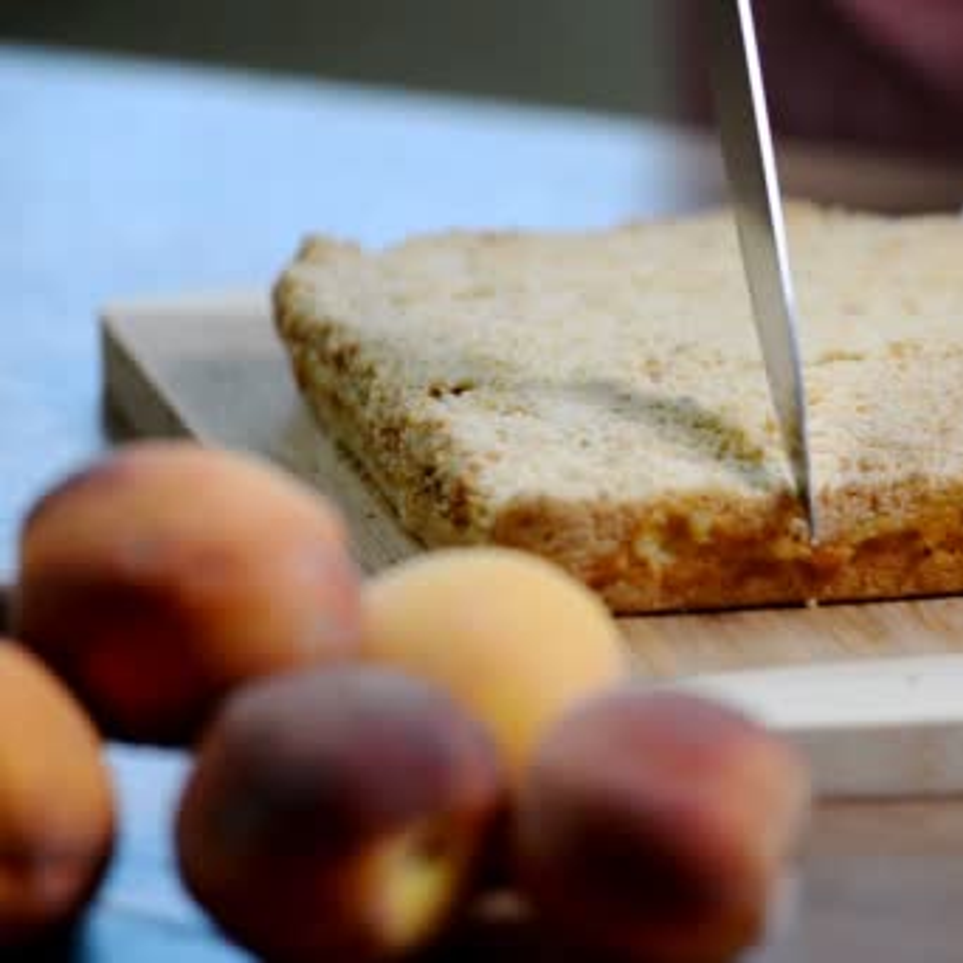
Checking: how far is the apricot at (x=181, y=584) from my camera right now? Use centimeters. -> 57.3
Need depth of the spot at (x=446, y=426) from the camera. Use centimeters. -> 74.3
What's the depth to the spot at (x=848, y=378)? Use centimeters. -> 79.3
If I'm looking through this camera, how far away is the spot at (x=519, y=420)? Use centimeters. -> 75.1
